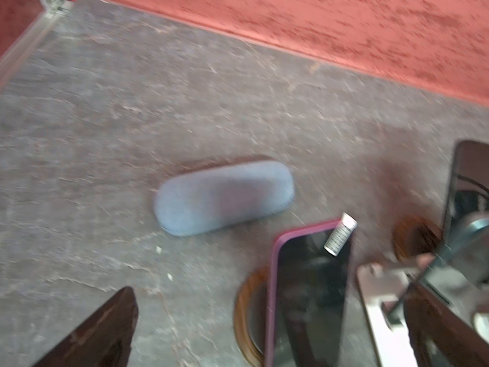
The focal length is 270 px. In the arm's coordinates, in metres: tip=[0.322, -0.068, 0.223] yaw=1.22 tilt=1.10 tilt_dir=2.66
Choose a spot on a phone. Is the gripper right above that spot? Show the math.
Phone: pixel (309, 273)
Where the gripper would land: (214, 334)
Gap right in the picture ≈ 0.058 m
Gap up in the picture ≈ 0.032 m
Picture right, in the arm's axes = (cos(yaw), sin(yaw)) = (cos(1.22), sin(1.22)) = (0.344, 0.939)
Picture up, in the arm's axes = (-sin(yaw), cos(yaw)) = (-0.939, 0.344)
Move = gap right × picture right + gap up × picture up = 0.058 × (0.344, 0.939) + 0.032 × (-0.939, 0.344) = (-0.010, 0.065) m
Goal = tip + move = (0.322, -0.068) + (-0.010, 0.065) = (0.312, -0.003) m
Length of the move = √((-0.010)² + 0.065²) = 0.066 m
Lined up (within 0.02 m)? 0.066 ≥ 0.02, so no
